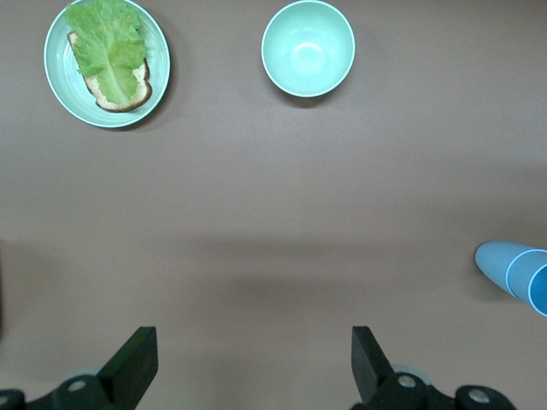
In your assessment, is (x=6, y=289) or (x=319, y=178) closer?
(x=319, y=178)

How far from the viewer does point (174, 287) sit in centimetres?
58.9

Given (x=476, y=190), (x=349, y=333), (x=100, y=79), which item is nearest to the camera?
(x=100, y=79)

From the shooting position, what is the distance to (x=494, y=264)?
1.650 ft

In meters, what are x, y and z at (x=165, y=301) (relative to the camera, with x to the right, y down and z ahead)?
(-0.199, 0.166, 0.593)

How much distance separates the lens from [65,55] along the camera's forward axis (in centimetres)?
53.4

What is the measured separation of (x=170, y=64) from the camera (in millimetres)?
537

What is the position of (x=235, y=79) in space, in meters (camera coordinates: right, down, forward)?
(-0.066, -0.211, 0.537)

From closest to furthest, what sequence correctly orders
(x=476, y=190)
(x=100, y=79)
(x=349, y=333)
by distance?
(x=100, y=79), (x=476, y=190), (x=349, y=333)

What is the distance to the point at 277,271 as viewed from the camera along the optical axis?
1.894ft

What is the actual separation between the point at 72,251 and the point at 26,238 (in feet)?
0.282

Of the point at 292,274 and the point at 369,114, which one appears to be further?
the point at 292,274

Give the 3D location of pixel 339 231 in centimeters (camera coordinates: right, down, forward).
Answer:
(10.8, 3.8, 56.4)

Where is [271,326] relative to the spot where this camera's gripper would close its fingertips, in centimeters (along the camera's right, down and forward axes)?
(0.2, 14.9, 42.8)

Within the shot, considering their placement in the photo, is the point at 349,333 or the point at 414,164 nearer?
the point at 414,164

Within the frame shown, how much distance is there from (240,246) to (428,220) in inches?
12.69

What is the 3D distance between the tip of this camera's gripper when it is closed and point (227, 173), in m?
0.418

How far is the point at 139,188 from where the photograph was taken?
0.567 metres

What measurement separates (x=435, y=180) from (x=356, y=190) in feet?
0.429

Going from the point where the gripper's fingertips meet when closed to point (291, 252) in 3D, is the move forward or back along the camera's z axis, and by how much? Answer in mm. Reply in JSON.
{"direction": "forward", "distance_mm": 408}

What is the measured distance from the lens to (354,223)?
0.561 metres

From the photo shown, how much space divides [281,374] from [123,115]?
0.530 metres

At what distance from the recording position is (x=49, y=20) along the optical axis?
1.758 ft

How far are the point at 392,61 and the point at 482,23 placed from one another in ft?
0.481

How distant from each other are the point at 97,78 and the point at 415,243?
1.915 feet

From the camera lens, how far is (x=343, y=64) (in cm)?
49.7

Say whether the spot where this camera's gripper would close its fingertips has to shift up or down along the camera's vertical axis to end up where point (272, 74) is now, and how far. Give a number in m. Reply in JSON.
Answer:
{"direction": "up", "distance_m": 0.264}
